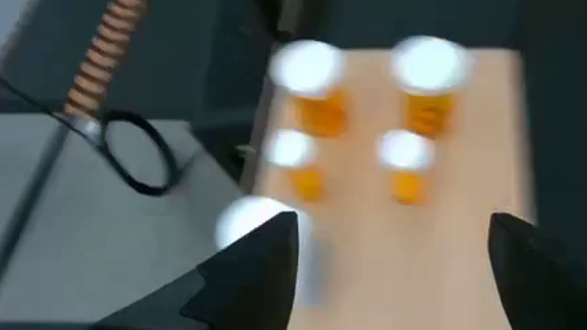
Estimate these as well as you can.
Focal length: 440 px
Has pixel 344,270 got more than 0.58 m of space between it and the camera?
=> no
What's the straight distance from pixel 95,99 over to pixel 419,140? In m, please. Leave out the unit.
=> 1.694
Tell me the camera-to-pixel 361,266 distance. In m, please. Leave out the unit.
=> 0.301
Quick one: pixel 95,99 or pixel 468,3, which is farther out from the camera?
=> pixel 95,99
